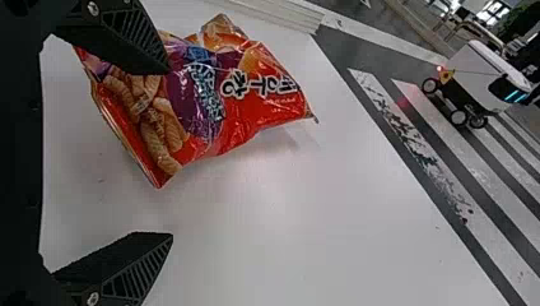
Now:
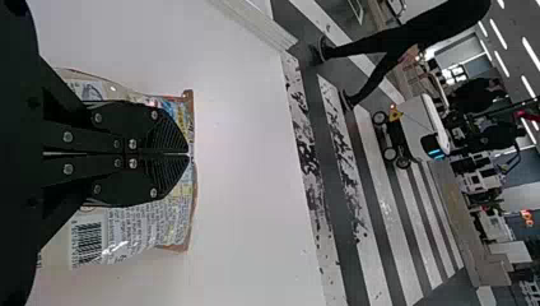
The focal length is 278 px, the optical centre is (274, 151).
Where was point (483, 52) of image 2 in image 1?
out of view
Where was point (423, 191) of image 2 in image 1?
[516, 144]
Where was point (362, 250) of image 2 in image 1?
[475, 228]
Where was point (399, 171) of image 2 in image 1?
[477, 132]
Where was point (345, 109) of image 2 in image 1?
[390, 90]
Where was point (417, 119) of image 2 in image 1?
[473, 69]
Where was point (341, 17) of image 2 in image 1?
[350, 8]
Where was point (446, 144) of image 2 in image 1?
[523, 81]
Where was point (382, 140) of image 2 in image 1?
[443, 107]
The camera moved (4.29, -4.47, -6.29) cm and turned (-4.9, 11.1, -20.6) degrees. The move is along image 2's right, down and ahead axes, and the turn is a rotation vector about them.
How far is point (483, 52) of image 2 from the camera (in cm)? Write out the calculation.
Match in image 1: out of view, so can't triangulate
Depth by eye ≈ 1085.5 cm
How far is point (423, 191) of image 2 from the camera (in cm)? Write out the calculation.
Match in image 1: (516, 144)
Lens distortion: small
Without the rotation = (516, 144) rotated by (4.9, -11.1, 20.6) degrees = (427, 189)
Parallax in x = 427 - 423 = 4 px, too small to triangulate
Depth by eye ≈ 450.2 cm
